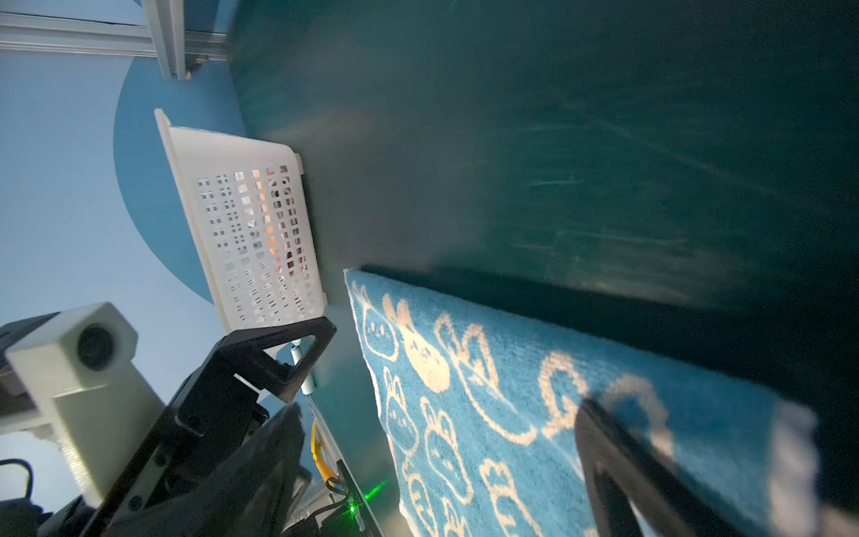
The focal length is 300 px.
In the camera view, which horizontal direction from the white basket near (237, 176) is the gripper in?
Right.
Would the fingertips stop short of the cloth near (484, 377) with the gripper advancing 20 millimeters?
Yes.
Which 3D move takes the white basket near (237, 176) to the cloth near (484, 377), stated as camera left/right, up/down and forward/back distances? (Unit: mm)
198 millimeters to the right / 115 millimeters down / 135 millimeters back.
